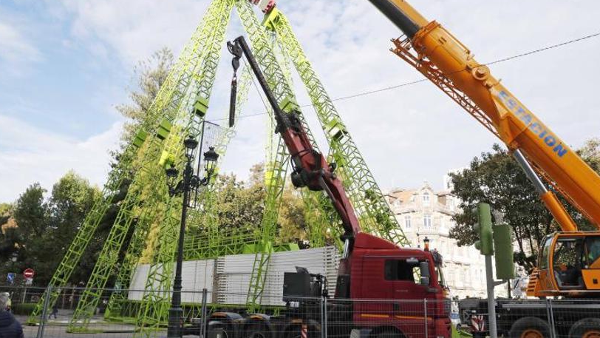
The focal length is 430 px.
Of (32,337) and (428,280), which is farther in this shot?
(32,337)

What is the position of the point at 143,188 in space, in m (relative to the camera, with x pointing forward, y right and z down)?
(24.99, -8.99, 1.15)

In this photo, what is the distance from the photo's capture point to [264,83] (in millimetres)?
13703

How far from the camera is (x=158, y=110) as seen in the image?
83.8 ft

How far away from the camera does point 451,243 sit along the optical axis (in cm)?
6050

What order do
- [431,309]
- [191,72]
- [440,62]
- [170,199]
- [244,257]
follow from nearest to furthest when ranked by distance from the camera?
[431,309]
[440,62]
[170,199]
[244,257]
[191,72]

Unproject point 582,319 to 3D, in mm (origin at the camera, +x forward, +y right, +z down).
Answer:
(9986, 6575, 3507)

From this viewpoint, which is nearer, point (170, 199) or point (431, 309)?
point (431, 309)

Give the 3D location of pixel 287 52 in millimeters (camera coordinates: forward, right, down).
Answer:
(26081, -774, -7003)

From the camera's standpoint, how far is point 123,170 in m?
23.4

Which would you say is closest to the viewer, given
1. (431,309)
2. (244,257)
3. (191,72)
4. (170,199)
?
(431,309)

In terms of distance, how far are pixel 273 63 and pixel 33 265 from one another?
2781cm

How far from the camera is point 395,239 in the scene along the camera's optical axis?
22.2 m

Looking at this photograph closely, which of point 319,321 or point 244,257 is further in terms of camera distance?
point 244,257

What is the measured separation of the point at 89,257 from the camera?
3389 cm

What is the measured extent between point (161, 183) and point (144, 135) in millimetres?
3046

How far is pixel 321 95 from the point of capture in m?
24.4

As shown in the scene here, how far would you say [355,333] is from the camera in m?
9.90

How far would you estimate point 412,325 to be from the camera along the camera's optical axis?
982cm

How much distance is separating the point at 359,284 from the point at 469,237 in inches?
647

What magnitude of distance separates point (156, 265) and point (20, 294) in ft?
15.2

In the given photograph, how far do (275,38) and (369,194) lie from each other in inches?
463

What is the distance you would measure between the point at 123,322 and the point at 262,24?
1798cm
